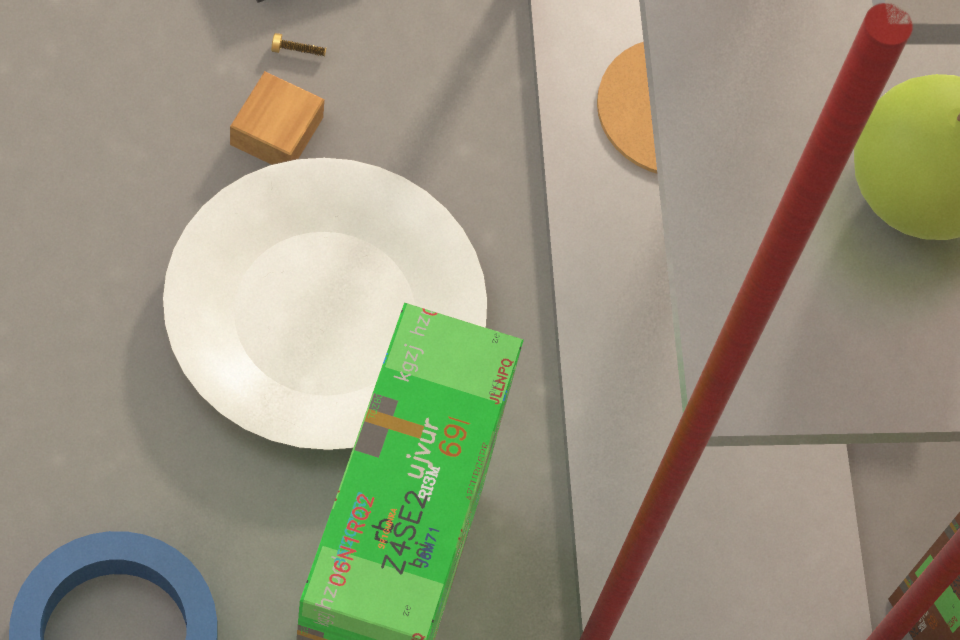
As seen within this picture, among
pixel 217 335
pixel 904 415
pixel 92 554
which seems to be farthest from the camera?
pixel 217 335

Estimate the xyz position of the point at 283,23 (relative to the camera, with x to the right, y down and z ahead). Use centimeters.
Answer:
(-12.0, -18.0, 139.0)

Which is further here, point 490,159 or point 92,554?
point 490,159

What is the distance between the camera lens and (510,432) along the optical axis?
1.289m

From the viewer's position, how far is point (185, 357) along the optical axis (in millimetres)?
1267

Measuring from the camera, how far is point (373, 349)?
1.298m

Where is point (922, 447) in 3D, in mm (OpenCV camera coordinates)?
(254, 73, 1310)

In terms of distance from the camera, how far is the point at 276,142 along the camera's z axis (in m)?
1.327

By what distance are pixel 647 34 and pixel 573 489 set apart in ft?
1.077

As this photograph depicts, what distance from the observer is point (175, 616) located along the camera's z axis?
4.017ft

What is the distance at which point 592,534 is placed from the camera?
125.6cm

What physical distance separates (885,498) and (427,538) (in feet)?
1.182

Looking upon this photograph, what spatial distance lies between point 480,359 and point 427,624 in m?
0.133

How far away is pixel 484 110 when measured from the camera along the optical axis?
137.7 centimetres

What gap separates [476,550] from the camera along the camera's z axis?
1257 millimetres

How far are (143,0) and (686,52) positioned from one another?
1.562ft

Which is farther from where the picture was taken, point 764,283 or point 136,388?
point 136,388
